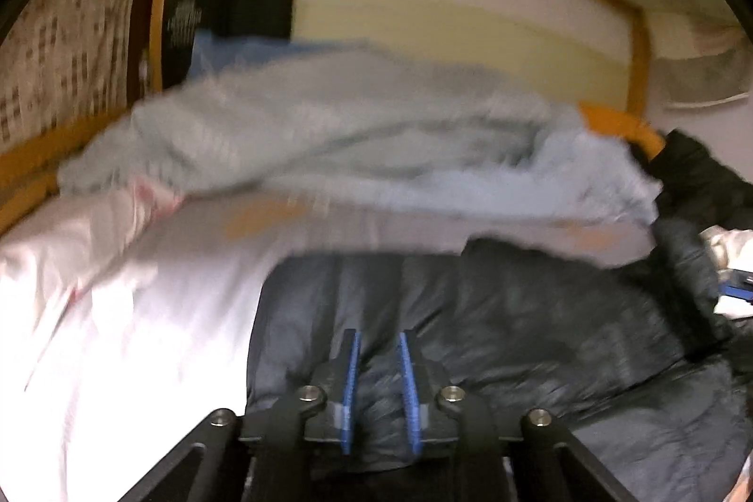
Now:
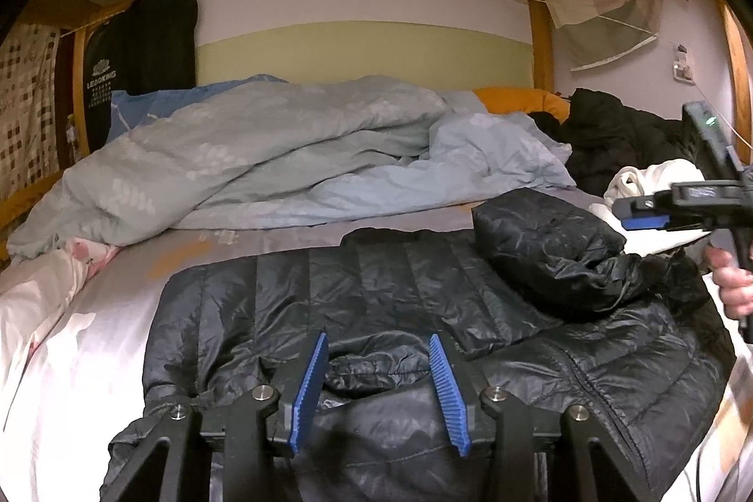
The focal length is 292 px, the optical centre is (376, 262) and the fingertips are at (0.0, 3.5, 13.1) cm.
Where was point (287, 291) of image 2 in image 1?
[434, 302]
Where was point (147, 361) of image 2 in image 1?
[256, 365]
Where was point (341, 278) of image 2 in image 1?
[488, 295]
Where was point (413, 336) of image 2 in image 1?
[561, 372]
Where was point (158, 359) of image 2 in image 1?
[274, 365]
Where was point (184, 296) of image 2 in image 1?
[307, 290]
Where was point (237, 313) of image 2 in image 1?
[380, 322]
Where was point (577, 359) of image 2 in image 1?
[683, 411]
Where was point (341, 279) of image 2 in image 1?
[488, 296]
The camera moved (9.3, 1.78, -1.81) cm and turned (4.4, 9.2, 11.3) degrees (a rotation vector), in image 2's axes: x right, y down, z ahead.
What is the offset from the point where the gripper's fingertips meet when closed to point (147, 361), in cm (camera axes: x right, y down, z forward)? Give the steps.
In image 1: (256, 365)
Lens distortion: too large to triangulate
Depth ≈ 16.7 cm
Right of the camera ≈ -18.1 cm
Down from the camera ≈ 7.8 cm
Offset = (right, down, depth) - fingertips = (-18.1, 7.8, 16.7) - (0.0, 3.5, 13.1) = (-18.1, 4.3, 3.6) cm
Is that point where the fingertips would close? no
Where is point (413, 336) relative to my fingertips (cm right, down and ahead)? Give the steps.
In image 1: (561, 372)
Lens distortion: too large to triangulate
Depth ≈ 20.5 cm
Right of the camera ≈ 2.7 cm
Down from the camera ≈ 5.4 cm
Offset = (right, down, depth) - fingertips = (2.7, 5.4, 20.5) - (0.0, 3.5, 13.1) = (2.7, 1.9, 7.4) cm
Is that point where the fingertips would close? no
